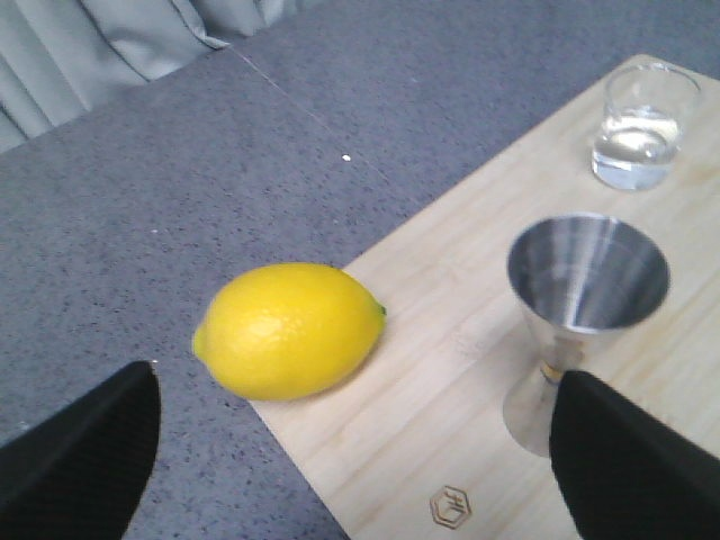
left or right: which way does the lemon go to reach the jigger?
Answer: right
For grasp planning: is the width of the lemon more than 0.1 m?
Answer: Nope
